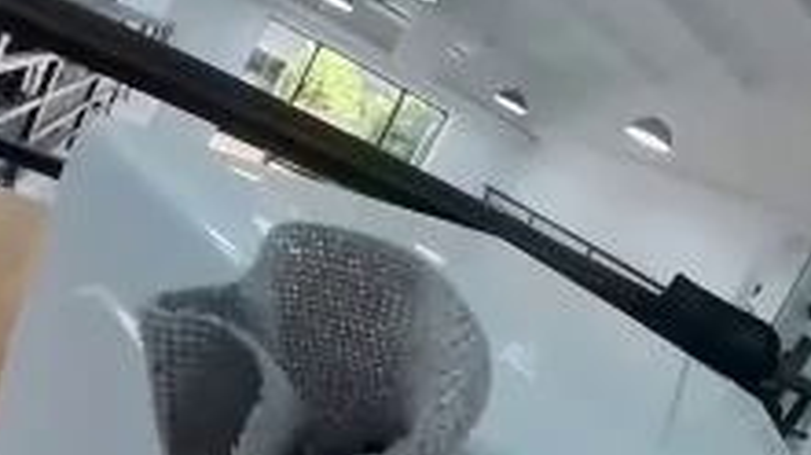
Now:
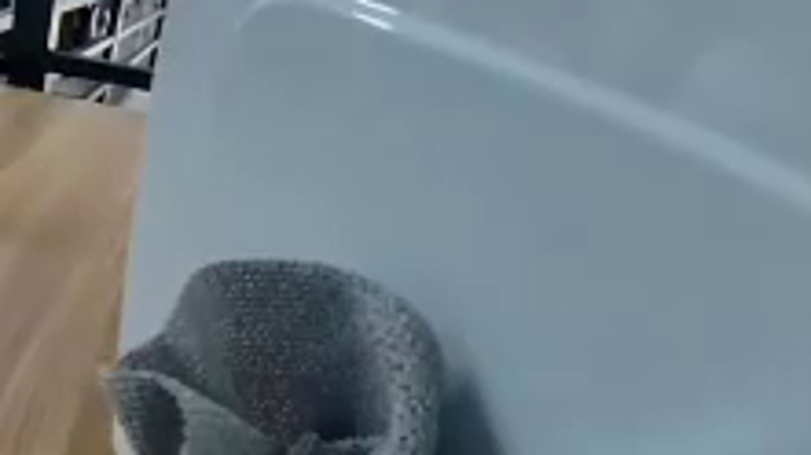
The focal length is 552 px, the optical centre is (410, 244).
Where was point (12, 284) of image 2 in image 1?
out of view
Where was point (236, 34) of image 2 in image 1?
[76, 301]
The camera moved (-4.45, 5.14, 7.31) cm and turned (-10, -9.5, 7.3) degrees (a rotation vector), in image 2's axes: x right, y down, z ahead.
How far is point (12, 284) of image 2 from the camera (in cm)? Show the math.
Match in image 1: out of view, so can't triangulate
Depth by eye ≈ 31.4 cm
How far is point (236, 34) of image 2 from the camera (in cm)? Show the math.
Match in image 1: (76, 301)
Lens distortion: too large to triangulate
Depth by eye ≈ 12.7 cm
